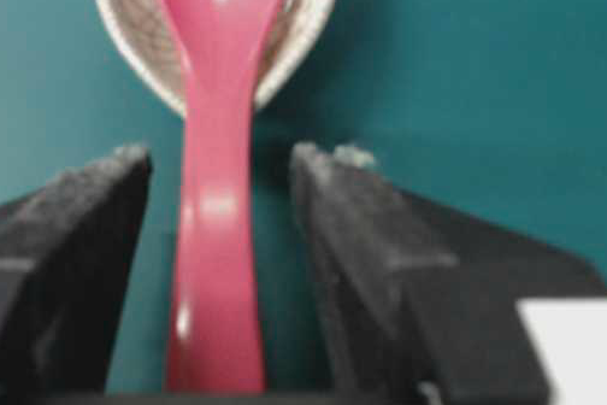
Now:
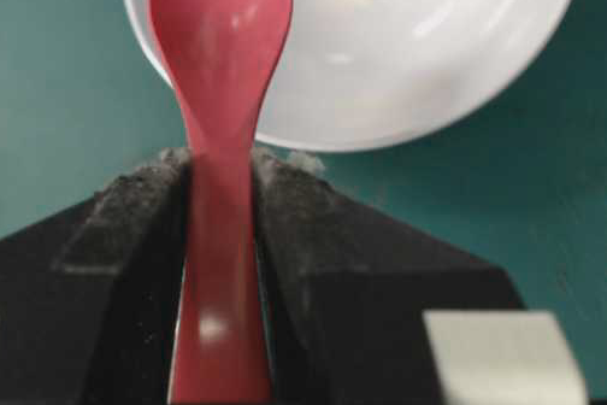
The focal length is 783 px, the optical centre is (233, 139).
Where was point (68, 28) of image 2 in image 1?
out of view
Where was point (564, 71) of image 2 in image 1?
out of view
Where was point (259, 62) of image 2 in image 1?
moved
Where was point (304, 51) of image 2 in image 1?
out of view
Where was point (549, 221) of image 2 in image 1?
out of view
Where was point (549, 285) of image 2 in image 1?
out of view
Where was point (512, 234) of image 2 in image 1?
out of view
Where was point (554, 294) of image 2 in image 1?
out of view
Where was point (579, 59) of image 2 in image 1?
out of view
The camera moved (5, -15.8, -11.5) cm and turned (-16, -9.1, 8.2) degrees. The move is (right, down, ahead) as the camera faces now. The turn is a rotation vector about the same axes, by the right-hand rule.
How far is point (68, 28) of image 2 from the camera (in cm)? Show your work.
In image 1: out of view, so can't triangulate
Depth ~ 34.8 cm
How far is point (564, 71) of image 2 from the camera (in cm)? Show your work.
In image 1: out of view, so can't triangulate
Depth ~ 29.8 cm
